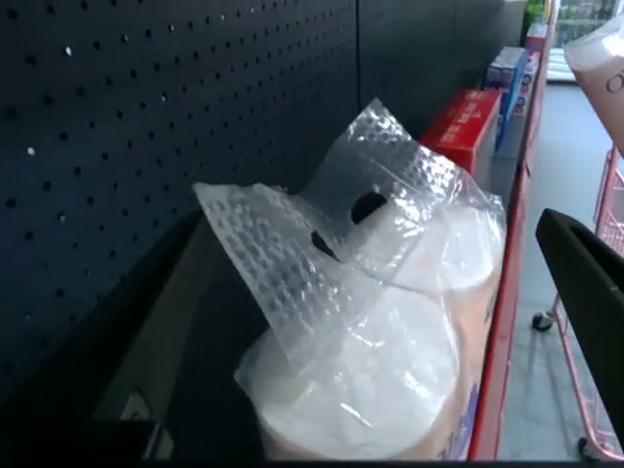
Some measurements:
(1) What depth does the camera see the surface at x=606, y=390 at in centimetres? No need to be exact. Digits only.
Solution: 9
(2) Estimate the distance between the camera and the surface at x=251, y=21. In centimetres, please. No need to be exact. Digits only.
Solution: 49
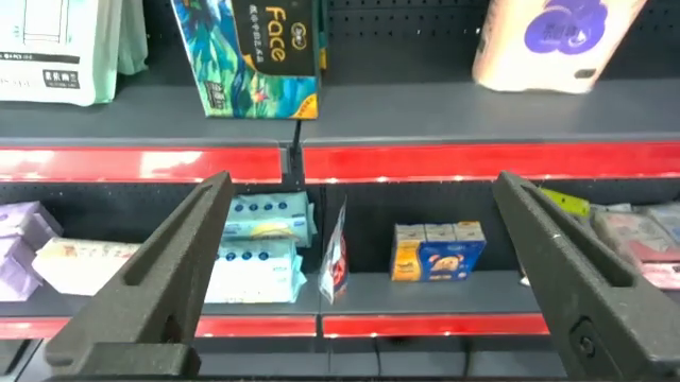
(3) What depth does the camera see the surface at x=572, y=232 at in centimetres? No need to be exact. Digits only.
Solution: 9
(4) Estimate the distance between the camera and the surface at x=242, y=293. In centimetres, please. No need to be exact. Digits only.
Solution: 72
